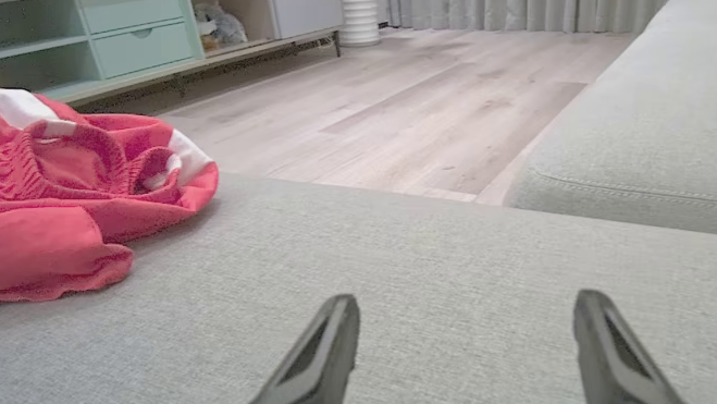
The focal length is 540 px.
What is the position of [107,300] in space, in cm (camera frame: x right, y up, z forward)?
(-14.2, -5.8, 33.2)

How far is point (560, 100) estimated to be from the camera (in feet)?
6.454

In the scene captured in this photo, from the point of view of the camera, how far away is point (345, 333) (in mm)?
100

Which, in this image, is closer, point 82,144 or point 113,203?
point 113,203

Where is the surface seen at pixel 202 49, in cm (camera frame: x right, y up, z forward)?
(-61.8, 61.2, 242.0)

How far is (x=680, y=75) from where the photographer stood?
0.726 m

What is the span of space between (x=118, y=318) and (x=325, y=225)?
14.1 cm

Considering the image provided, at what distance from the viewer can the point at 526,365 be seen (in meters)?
0.221

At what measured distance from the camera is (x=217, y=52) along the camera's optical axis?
252.7 cm

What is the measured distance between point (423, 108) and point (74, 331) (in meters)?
1.837

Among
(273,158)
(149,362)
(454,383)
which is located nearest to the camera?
(454,383)

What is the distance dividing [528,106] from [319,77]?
1.096 m

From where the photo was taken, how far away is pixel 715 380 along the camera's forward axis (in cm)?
19.3

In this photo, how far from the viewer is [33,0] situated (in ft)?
6.950

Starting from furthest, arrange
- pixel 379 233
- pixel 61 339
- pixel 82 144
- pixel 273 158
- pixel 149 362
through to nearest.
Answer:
pixel 273 158 > pixel 82 144 > pixel 379 233 > pixel 61 339 > pixel 149 362

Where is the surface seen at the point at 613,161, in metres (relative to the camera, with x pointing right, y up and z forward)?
(0.263, 0.044, 0.530)

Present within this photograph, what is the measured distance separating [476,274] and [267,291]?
11.8cm

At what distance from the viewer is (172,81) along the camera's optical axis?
8.860 feet

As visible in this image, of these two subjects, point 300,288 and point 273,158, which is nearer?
point 300,288

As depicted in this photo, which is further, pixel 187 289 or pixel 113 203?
pixel 113 203

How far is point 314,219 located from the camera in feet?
1.333

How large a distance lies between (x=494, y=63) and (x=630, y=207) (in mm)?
2331

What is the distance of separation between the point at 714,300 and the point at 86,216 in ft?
1.164
